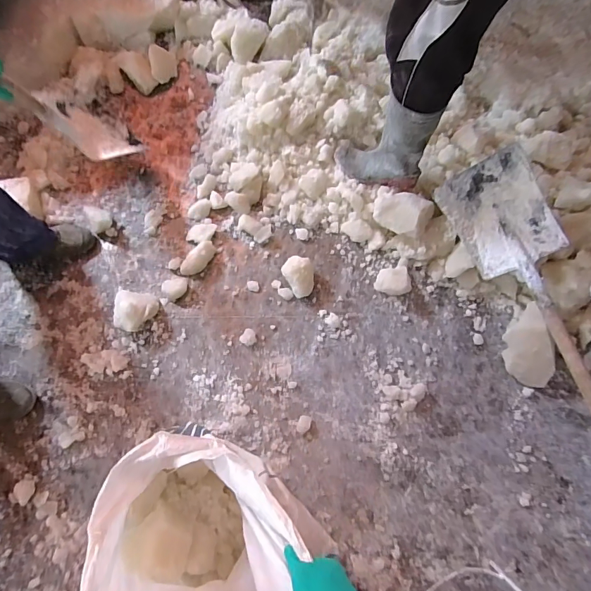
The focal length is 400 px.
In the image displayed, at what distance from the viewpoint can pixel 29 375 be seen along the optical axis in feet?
3.637

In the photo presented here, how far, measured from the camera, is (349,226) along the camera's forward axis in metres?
1.268

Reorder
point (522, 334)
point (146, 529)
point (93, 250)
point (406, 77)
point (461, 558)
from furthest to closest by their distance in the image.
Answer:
point (93, 250) → point (522, 334) → point (461, 558) → point (406, 77) → point (146, 529)

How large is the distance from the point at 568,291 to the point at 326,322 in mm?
677

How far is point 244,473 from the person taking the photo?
0.639 meters

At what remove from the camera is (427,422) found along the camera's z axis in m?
1.097

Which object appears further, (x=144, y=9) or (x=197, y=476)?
(x=144, y=9)

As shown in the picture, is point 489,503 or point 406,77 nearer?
point 406,77

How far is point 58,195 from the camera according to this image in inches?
50.50

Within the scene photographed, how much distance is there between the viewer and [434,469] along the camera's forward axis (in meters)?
1.062

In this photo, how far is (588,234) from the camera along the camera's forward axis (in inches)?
43.83

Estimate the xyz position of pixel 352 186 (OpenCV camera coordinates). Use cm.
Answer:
(17.6, -33.6, 124.1)

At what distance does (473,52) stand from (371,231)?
0.535 m

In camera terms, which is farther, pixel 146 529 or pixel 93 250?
pixel 93 250

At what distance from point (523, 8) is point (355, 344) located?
1312mm

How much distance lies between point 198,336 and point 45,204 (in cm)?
64.8

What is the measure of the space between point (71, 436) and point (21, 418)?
0.513ft

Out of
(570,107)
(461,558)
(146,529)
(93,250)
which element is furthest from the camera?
(570,107)

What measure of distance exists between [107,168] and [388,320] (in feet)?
3.418

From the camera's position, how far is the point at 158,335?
1.159 m

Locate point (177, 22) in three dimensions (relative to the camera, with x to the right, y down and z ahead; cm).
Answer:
(-41.2, -95.5, 140.5)

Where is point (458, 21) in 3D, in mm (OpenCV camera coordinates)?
(297, -498, 734)

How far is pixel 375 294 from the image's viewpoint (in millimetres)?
1216
